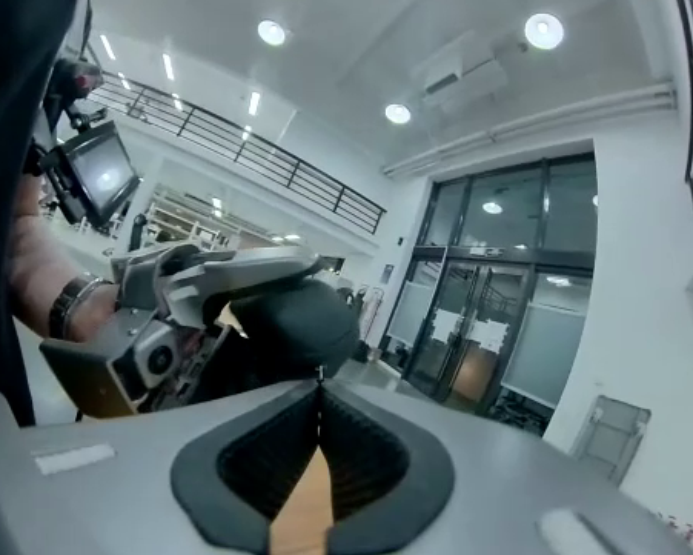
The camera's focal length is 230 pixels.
**Question:** Given point (x=509, y=146) and point (x=403, y=140), return the one farther from the camera.
**Answer:** point (x=403, y=140)

**Question:** Camera-to-point (x=369, y=352) range?
**Answer:** 14.2 feet

**Question:** Can you tell how far point (x=289, y=128) is from the camera?
**Answer:** 14.9 feet

**Question:** How far off is point (x=441, y=334) from whoever took this picture?
**Answer:** 12.4 feet

